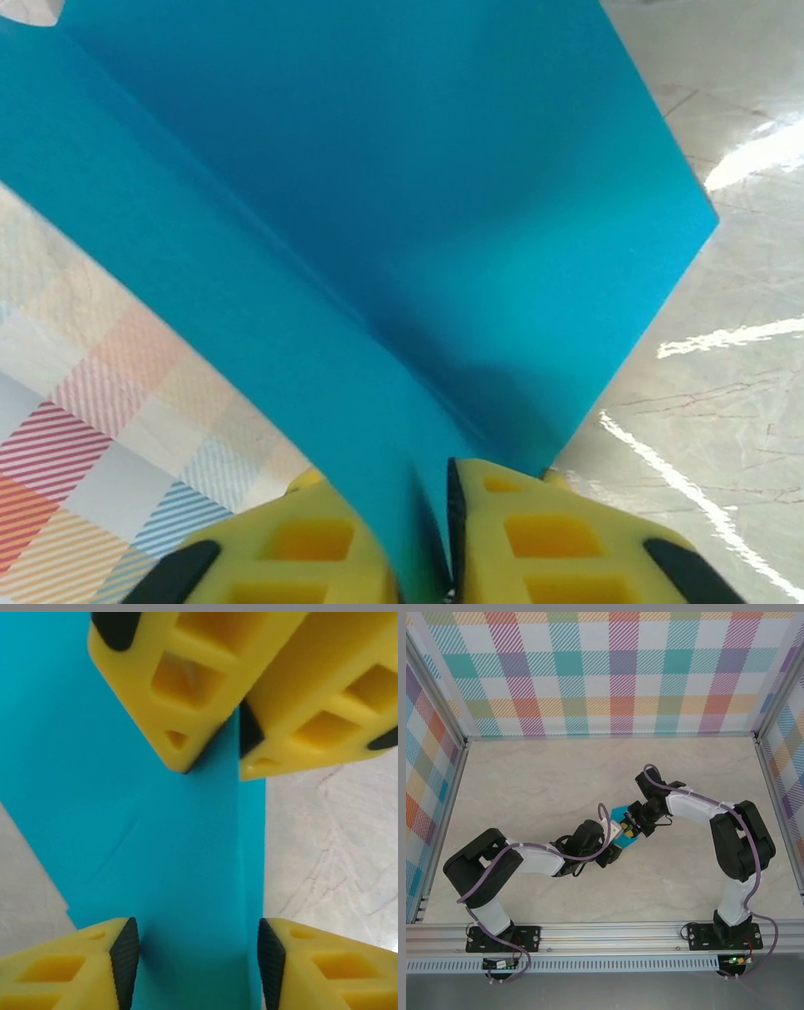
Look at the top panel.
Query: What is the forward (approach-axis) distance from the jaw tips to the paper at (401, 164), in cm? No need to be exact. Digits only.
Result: 3
